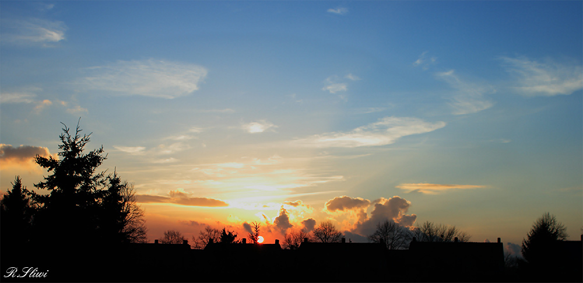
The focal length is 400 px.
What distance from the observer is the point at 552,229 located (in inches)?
1882

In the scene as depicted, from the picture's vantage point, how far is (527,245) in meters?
48.8

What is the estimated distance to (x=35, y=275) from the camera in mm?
29125

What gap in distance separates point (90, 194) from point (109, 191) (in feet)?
11.7

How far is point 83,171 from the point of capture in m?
32.0

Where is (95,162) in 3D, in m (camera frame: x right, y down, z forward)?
(-16.09, 1.72, 32.50)

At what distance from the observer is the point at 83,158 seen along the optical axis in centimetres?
3203

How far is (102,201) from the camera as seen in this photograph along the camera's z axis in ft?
126

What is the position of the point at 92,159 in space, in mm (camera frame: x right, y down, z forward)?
(-16263, 1429, 32375)

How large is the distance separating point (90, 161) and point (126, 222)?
13981mm

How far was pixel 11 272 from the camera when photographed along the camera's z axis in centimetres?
2900

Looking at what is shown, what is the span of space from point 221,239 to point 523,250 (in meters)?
40.8

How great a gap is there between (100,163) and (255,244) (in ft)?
118

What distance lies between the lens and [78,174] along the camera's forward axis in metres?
31.9

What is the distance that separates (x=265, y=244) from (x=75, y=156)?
39.4 m

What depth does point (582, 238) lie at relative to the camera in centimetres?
5278

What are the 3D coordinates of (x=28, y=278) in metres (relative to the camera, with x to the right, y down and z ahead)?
(-19.40, 10.12, 29.28)
